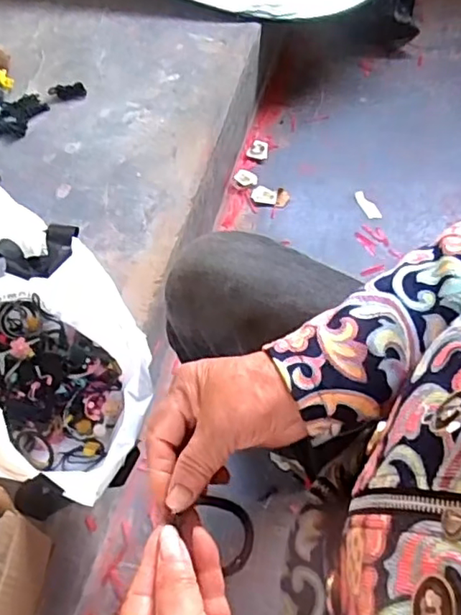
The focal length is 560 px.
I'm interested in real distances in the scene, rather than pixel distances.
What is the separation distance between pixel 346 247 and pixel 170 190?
38.0cm

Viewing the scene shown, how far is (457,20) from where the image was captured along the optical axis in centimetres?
147.8

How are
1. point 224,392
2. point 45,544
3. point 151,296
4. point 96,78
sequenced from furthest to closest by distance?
point 96,78 → point 151,296 → point 45,544 → point 224,392

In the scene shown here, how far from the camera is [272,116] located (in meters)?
1.297

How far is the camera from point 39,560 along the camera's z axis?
0.583m

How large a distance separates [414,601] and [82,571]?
0.622 m

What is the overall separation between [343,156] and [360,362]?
97.5cm

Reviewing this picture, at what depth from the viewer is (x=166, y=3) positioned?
1.213 metres

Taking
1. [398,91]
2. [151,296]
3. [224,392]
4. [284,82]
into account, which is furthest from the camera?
[284,82]

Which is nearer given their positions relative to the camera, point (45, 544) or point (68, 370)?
point (45, 544)

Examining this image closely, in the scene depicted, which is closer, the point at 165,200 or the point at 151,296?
the point at 151,296

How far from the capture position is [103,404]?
0.704 m

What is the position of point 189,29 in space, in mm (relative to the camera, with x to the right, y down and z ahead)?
(-92, -610, 1162)

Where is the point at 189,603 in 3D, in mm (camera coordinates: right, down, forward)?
(-21, 146, 299)

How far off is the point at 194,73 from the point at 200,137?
0.173 metres

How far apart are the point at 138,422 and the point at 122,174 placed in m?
0.491

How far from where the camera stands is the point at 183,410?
348 mm

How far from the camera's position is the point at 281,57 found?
143.8cm

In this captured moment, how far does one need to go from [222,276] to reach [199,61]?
0.767 metres

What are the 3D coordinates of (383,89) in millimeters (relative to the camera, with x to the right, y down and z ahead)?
(372, -541, 1339)

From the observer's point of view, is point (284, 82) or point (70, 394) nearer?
point (70, 394)

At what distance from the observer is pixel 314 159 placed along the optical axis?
1.216 m

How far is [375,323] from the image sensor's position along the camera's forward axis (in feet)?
1.139
